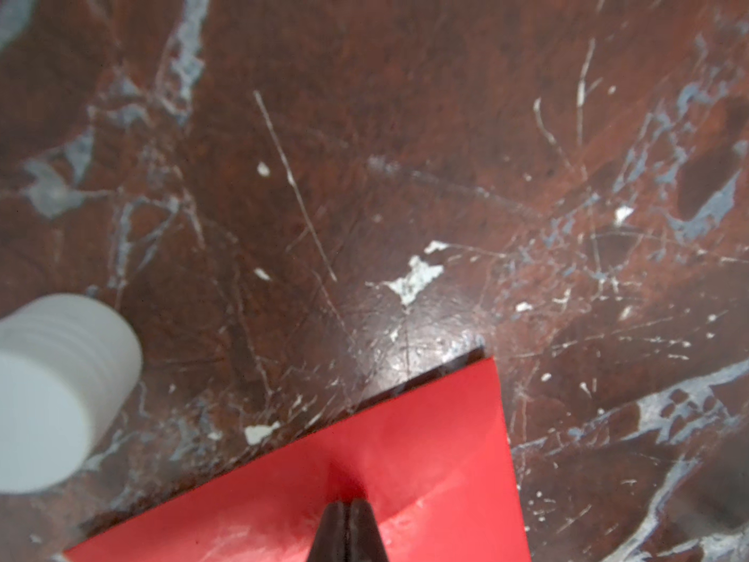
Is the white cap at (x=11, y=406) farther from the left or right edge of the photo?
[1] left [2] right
2

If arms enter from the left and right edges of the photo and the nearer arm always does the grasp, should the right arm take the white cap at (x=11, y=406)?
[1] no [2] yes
1

